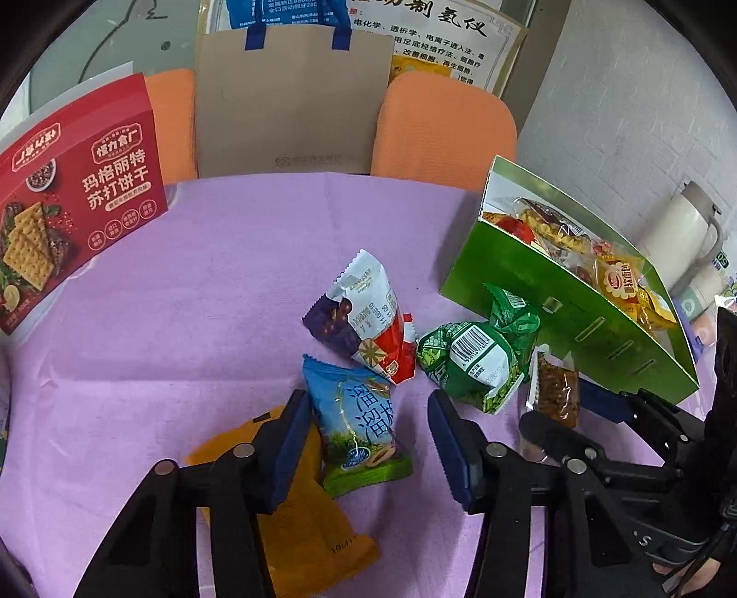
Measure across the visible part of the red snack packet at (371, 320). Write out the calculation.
Real size ~ 5.4 cm
Edge pixels: (331, 286), (414, 357)
Size in pixels = sqrt((414 - 331)**2 + (357 - 286)**2) = 109 px
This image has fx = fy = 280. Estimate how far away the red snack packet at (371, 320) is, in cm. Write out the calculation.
Distance from the camera = focal length * real size / size in pixels = 280 * 5.4 / 109 = 13.9 cm
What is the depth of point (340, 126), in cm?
51.7
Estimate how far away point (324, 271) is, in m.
0.193
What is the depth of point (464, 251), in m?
0.168
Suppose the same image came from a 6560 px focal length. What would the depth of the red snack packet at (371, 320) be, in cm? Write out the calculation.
Distance from the camera = focal length * real size / size in pixels = 6560 * 5.4 / 109 = 325.0 cm
